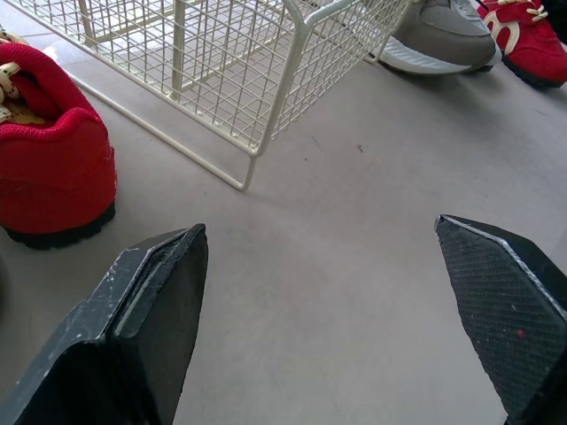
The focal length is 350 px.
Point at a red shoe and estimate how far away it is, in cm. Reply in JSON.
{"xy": [52, 167], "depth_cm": 12.8}
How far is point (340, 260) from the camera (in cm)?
20.3
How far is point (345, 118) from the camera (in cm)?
29.0
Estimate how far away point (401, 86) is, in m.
0.354
